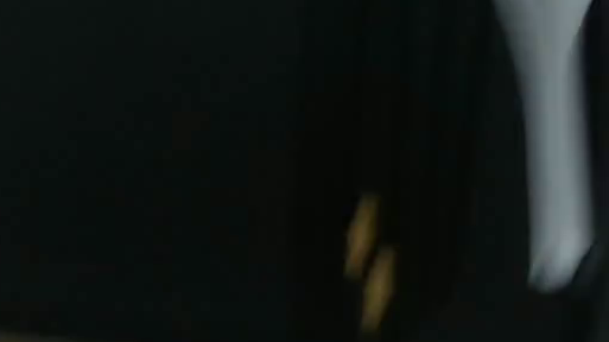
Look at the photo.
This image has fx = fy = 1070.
- Checking: how far is the point at (505, 329) from my camera right now in centimetres?
- Looks like 36.0 centimeters.
- The point at (329, 306) or the point at (21, 18): which one is nearer the camera?
- That's the point at (329, 306).
- Using depth, how far is the point at (278, 287) from the point at (329, 306) in centimetres?
- About 2.1 centimeters.
- How far away does the point at (278, 287) sit from the point where this was shot in centimetres?
- Maybe 39.1 centimeters.
- Camera-to-point at (479, 192) range in centimetres?
- 37.9 centimeters, roughly.
- is the point at (356, 103) further away than 80 centimeters from cam
True or false?
- False.
